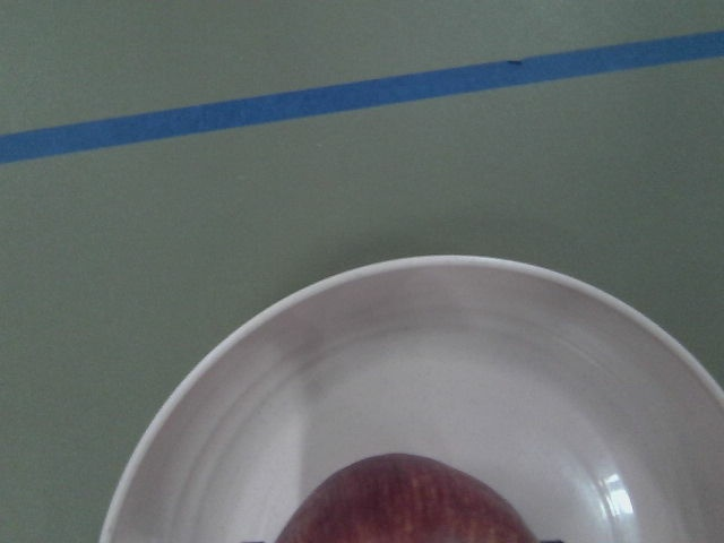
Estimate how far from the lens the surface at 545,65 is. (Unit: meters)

Around 0.197 meters.

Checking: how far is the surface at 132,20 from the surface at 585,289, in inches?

About 7.2 inches.

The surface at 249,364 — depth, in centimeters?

The camera is 16.5 centimeters from the surface at 249,364.

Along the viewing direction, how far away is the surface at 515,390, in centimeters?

About 17.7 centimeters.

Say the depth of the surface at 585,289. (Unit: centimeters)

I'd estimate 16.6 centimeters.

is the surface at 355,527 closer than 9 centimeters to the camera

no

